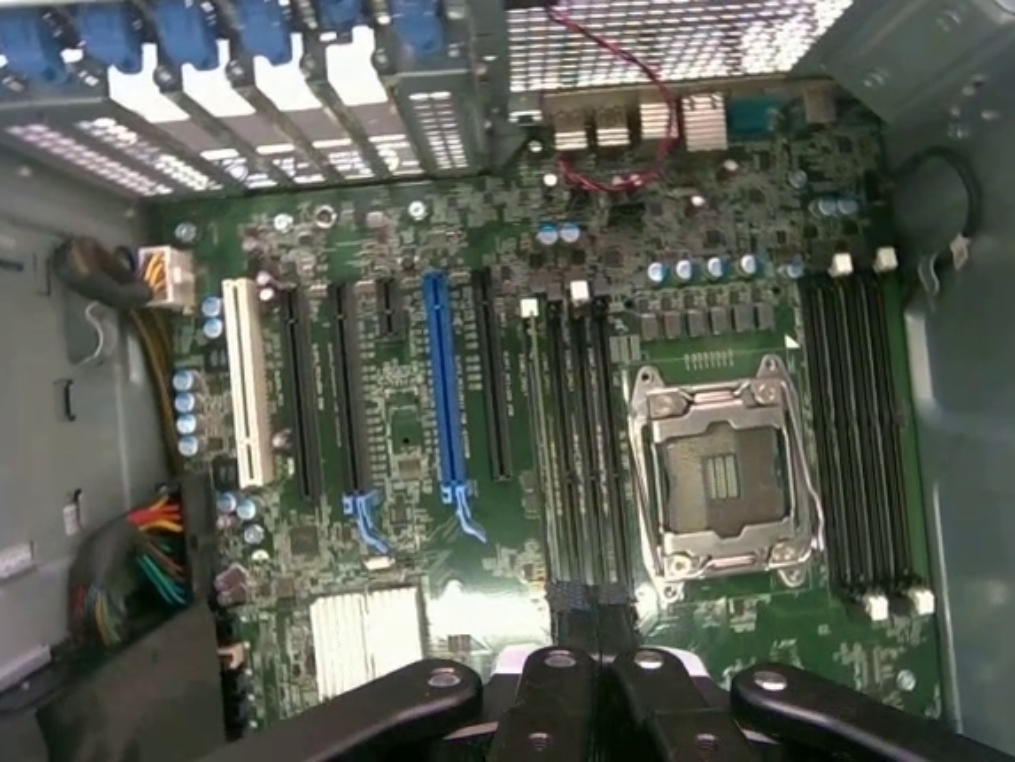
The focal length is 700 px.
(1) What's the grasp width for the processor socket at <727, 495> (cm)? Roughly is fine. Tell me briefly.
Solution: It measures about 8 centimeters.
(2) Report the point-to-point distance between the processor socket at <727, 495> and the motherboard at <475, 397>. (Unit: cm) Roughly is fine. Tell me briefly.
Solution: Straight line: 12 centimeters.
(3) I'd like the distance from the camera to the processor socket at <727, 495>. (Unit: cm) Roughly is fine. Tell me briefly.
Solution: The camera is 31 centimeters from the processor socket at <727, 495>.
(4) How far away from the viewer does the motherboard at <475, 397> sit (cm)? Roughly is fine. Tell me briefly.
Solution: Its depth is about 31 centimeters.
